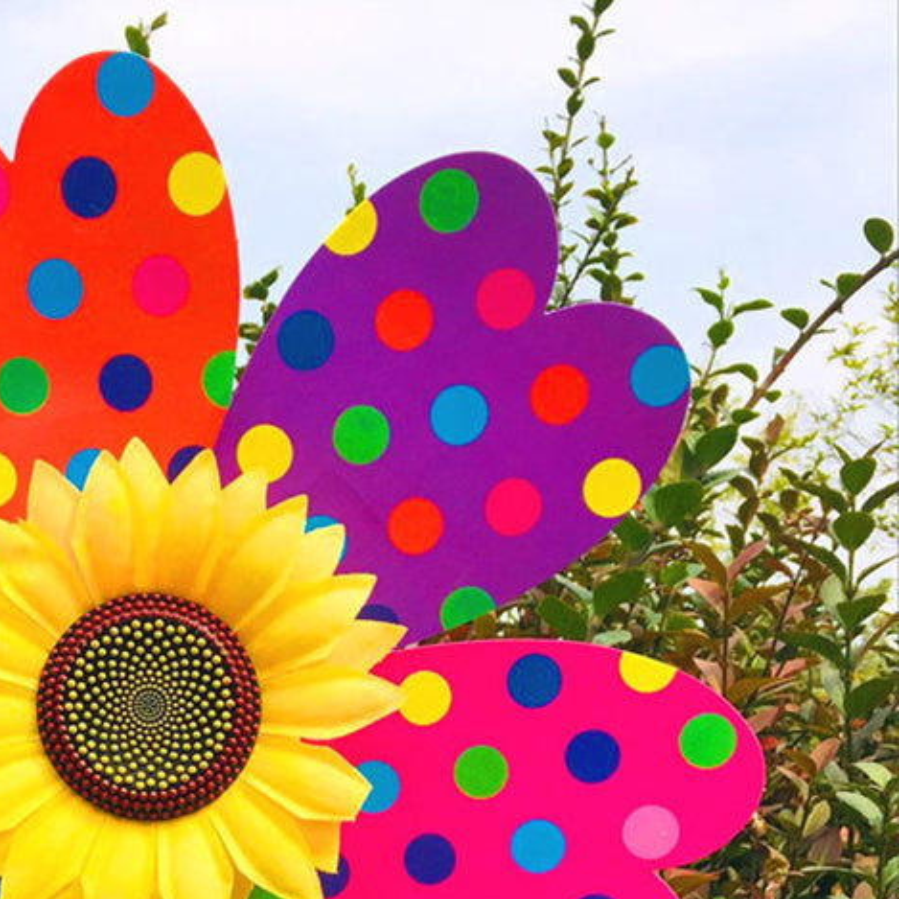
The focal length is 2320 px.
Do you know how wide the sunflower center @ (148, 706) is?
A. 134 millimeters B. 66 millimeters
B. 66 millimeters
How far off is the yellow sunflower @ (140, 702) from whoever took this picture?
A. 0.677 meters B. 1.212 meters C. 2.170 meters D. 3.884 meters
A. 0.677 meters
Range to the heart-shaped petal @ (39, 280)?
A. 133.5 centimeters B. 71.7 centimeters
B. 71.7 centimeters
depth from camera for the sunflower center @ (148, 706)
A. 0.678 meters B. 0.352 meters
A. 0.678 meters
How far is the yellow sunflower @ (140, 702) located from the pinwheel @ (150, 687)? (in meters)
0.005 meters
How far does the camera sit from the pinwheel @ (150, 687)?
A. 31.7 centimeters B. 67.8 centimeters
B. 67.8 centimeters
